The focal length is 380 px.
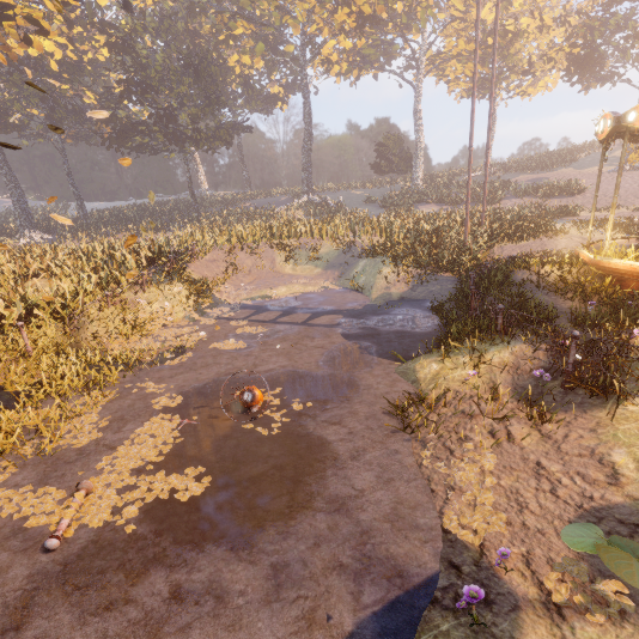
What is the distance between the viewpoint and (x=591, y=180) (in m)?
35.1

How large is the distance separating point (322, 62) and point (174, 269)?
38.5 meters

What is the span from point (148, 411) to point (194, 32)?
5426 centimetres

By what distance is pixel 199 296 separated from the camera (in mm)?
16190

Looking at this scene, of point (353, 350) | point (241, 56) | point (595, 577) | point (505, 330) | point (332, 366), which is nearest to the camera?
point (595, 577)

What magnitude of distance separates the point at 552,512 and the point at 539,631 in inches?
61.0

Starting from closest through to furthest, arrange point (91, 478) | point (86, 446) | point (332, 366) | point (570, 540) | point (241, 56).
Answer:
1. point (570, 540)
2. point (91, 478)
3. point (86, 446)
4. point (332, 366)
5. point (241, 56)

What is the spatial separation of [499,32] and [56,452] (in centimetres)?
4883

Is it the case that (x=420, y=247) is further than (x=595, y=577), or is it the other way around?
(x=420, y=247)

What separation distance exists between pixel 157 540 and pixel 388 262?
14.2 meters

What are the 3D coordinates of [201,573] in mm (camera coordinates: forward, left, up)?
(4245, 1349, -2921)

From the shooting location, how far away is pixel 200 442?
6785 millimetres

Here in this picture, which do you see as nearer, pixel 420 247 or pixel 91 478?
pixel 91 478

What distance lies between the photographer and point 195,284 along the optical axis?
1653 centimetres

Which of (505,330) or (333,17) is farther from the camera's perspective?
(333,17)

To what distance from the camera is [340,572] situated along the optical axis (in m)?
4.11

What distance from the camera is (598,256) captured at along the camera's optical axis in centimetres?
1081

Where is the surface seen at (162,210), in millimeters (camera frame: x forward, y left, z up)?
(49330, 19649, 13528)

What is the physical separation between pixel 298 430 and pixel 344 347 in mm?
4115

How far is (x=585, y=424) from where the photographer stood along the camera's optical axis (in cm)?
598

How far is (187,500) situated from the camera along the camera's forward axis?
5392 mm

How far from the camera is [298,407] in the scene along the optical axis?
25.2ft

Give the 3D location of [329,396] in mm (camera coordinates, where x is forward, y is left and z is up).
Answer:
(8027, -220, -1656)
